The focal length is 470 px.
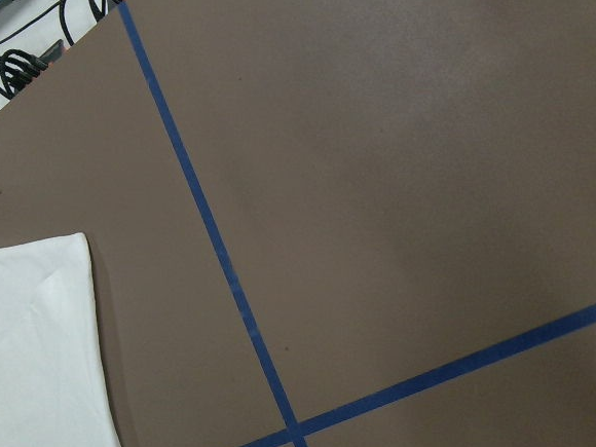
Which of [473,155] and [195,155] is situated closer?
[473,155]

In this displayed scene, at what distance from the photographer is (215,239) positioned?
1.264 feet

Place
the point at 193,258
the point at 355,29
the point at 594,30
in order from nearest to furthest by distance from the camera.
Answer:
the point at 594,30
the point at 355,29
the point at 193,258

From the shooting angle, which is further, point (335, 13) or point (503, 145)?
point (335, 13)

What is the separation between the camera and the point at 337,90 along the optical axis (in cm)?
35.1

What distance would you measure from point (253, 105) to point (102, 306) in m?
0.23

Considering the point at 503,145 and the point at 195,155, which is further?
the point at 195,155

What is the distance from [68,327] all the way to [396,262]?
0.31m

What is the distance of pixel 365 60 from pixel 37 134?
1.105 feet

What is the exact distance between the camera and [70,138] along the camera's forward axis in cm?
45.7

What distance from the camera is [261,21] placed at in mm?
380

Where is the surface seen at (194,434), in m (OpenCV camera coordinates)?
(-0.083, 0.170, 0.382)

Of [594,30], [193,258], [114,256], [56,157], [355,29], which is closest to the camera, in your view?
[594,30]

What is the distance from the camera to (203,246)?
15.34 inches

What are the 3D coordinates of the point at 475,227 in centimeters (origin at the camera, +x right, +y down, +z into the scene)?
(11.5, 0.3, 30.7)

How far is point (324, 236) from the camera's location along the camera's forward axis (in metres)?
0.35

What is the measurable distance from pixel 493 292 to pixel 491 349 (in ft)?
0.12

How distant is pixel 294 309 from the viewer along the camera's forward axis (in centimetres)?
35.4

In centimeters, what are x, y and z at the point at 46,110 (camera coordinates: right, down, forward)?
(-24.9, -11.2, 47.2)

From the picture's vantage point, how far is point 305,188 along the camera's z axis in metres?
0.36

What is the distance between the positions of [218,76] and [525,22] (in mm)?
230

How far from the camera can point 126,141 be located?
1.407ft

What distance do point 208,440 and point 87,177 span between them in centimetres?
25.8
